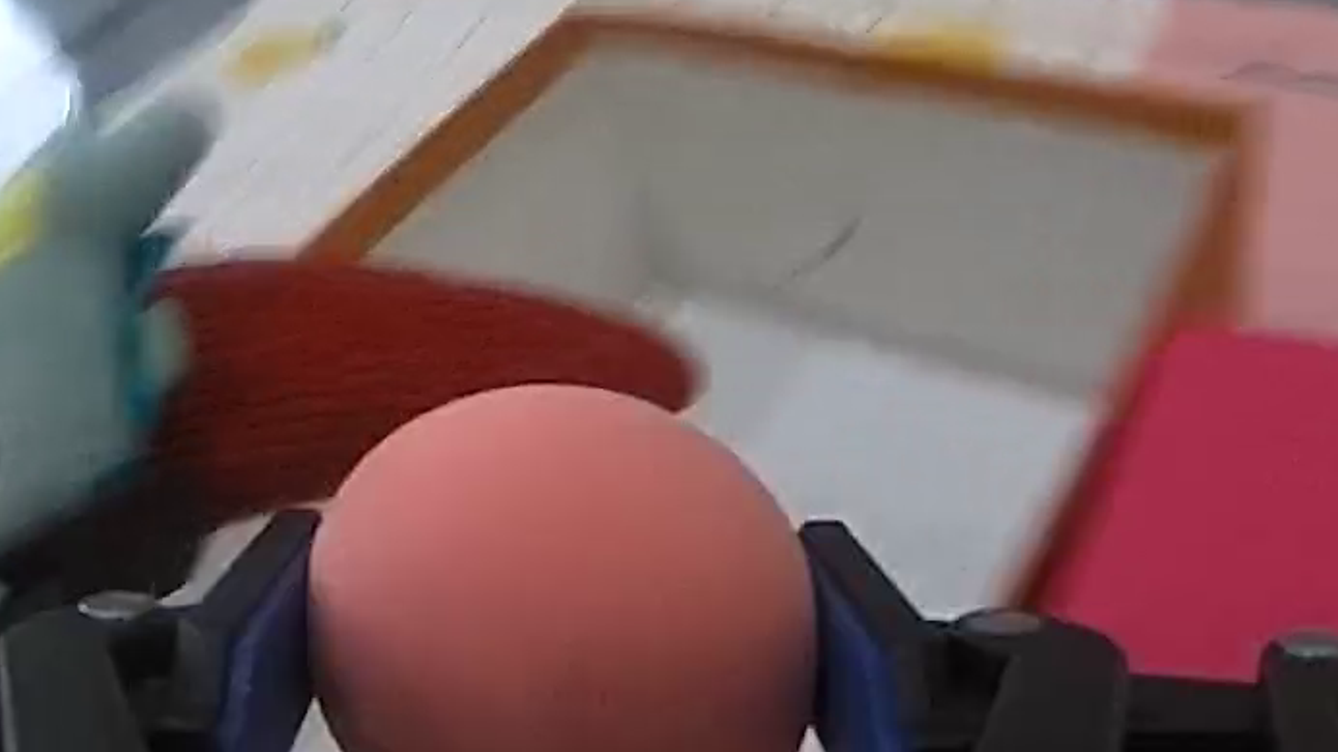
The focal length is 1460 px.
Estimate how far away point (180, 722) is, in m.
0.099
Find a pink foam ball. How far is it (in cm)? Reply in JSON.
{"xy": [561, 609], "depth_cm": 11.4}
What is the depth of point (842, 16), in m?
0.622
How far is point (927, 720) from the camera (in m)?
0.097
